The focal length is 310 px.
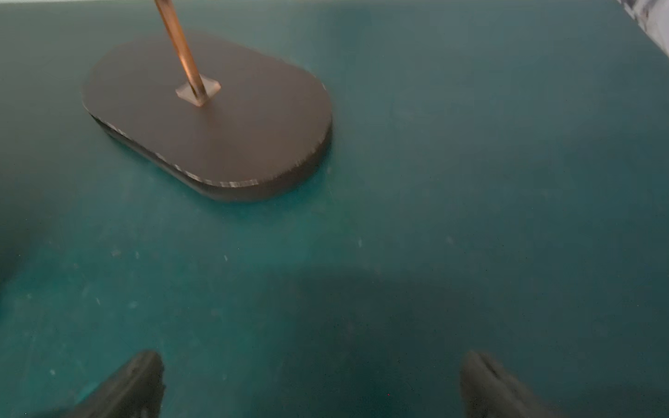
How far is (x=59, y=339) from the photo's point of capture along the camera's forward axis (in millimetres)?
158

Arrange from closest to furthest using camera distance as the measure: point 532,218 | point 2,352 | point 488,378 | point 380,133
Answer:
1. point 488,378
2. point 2,352
3. point 532,218
4. point 380,133

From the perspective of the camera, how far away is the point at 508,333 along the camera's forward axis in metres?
0.176

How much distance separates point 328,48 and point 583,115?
0.716ft

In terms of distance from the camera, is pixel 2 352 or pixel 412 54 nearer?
pixel 2 352

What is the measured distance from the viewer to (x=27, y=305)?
0.544ft

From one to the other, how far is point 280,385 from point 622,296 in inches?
7.49

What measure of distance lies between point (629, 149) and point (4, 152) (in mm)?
473

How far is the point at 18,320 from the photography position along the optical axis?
16.1 centimetres

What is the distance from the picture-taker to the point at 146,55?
10.03 inches

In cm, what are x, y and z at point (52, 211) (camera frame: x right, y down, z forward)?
(-19.4, 0.2, 19.5)

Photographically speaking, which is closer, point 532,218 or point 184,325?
point 184,325

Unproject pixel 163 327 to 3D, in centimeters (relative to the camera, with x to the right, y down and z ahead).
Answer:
(-9.5, 6.1, 16.6)

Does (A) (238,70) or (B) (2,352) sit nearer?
(B) (2,352)

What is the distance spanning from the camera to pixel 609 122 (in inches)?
10.19

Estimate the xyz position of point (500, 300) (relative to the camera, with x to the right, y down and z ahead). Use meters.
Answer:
(0.091, 0.047, 0.185)

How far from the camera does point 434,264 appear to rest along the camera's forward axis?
0.634ft

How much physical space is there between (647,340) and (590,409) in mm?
51

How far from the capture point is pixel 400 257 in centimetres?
19.4

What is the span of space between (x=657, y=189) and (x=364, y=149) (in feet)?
0.632

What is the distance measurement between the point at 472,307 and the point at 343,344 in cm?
7.3

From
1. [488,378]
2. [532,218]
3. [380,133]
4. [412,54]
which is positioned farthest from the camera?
[412,54]

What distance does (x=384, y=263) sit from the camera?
0.192 meters
